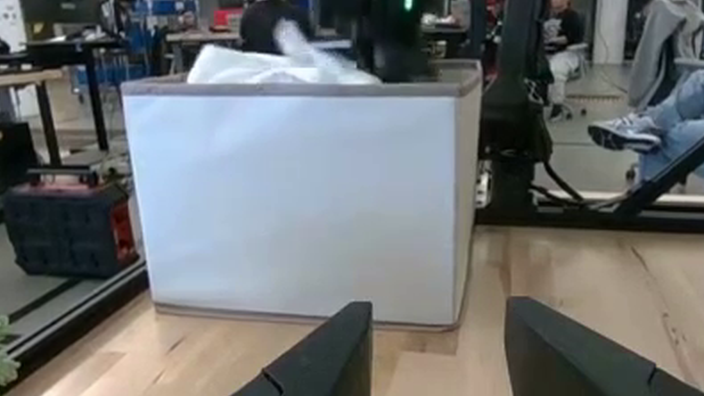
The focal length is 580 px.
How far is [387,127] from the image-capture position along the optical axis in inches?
17.83

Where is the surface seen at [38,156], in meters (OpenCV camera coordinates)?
(-1.975, -0.261, 3.778)

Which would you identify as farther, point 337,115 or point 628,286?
point 628,286

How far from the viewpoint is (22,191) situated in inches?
112.75

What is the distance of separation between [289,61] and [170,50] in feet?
15.213

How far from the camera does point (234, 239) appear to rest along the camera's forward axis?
1.711ft

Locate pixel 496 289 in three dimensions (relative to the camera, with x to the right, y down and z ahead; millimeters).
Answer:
(147, 93, 573)

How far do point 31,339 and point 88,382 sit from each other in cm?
7.2

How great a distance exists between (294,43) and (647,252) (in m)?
0.464

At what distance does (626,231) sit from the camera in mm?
718

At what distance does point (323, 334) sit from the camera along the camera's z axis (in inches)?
3.42

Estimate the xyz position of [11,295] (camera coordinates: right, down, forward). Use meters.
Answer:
(-1.538, 0.443, 2.686)

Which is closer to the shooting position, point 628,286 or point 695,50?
point 628,286

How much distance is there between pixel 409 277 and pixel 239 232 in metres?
0.154

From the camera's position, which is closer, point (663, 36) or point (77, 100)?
point (663, 36)

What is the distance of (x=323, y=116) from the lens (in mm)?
462

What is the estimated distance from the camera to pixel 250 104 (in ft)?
1.549

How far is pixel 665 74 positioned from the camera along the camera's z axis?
3.129 m

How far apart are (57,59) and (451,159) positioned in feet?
14.113

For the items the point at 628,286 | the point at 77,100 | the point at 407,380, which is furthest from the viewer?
the point at 77,100

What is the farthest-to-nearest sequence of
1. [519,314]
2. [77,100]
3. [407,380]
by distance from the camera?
[77,100] > [407,380] > [519,314]

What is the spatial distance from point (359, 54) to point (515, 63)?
26.5 centimetres

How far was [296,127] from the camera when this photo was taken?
1.541 feet
